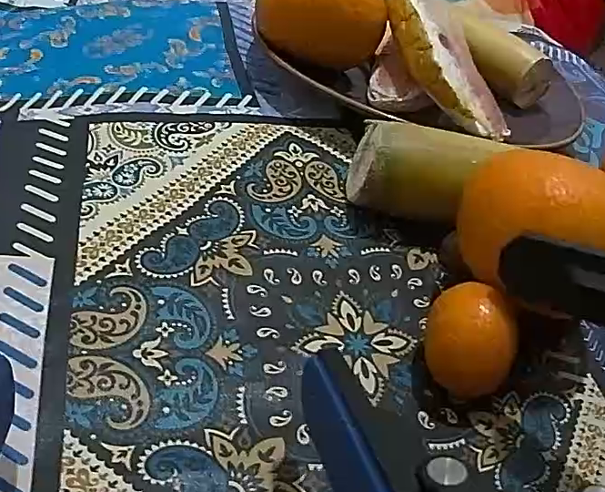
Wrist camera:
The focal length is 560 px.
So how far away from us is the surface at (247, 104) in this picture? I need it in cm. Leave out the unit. 25.9
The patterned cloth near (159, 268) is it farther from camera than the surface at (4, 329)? yes
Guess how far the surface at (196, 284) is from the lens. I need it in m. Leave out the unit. 0.178
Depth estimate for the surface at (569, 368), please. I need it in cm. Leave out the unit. 18.4
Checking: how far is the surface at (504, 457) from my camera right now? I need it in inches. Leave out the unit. 6.0
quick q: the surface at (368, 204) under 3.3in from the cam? no
